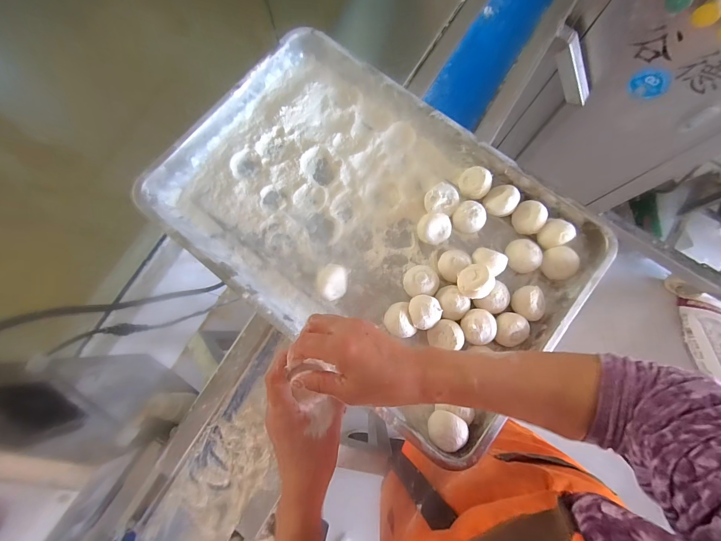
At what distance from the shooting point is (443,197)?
0.46 meters

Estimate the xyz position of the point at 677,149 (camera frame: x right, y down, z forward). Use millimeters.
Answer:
(758, -290, 779)

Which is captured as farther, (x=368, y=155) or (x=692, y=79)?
(x=692, y=79)

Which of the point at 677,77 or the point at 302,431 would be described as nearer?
the point at 302,431

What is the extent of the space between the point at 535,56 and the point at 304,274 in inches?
21.49

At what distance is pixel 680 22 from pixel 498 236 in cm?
56.4

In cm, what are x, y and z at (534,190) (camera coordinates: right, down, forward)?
(24.1, -11.1, 45.1)

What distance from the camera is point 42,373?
0.43m

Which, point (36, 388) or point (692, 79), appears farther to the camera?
point (692, 79)

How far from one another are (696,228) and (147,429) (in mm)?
1587

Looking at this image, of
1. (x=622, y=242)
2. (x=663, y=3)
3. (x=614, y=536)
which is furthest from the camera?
(x=622, y=242)

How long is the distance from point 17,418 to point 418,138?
60.2 cm

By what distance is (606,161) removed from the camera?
93.6cm

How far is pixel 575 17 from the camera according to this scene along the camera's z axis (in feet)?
2.32

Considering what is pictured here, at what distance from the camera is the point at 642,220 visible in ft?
4.10

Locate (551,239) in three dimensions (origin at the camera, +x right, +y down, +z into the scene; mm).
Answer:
(261, -42, 445)

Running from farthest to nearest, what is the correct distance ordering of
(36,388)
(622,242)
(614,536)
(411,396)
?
1. (622,242)
2. (36,388)
3. (411,396)
4. (614,536)

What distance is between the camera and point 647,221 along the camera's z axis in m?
1.24

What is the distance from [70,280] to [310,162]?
3.807ft

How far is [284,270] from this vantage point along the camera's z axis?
469 mm

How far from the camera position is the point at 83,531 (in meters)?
0.42

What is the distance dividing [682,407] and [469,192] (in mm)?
330

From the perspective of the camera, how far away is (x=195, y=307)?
104.5 cm
